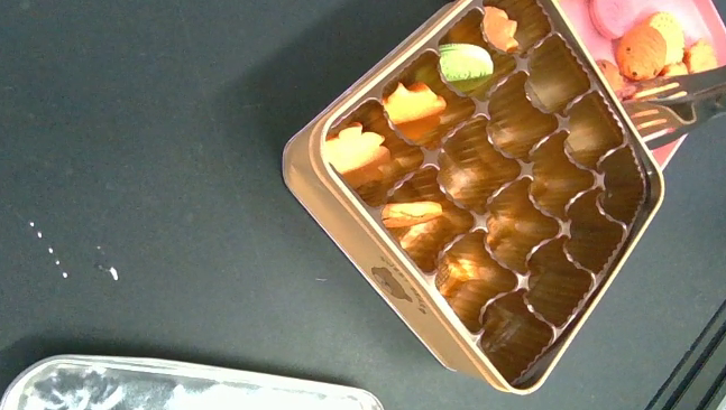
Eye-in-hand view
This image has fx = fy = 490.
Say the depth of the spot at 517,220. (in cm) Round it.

29 centimeters from the camera.

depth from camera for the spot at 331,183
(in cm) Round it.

I'd estimate 22 centimeters.

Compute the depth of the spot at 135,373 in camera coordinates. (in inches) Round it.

The camera is 9 inches from the spot at 135,373.

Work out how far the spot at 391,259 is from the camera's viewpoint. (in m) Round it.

Close to 0.24 meters.

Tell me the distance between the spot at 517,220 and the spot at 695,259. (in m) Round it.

It's about 0.24 meters.

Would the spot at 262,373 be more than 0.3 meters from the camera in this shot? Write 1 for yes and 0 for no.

0

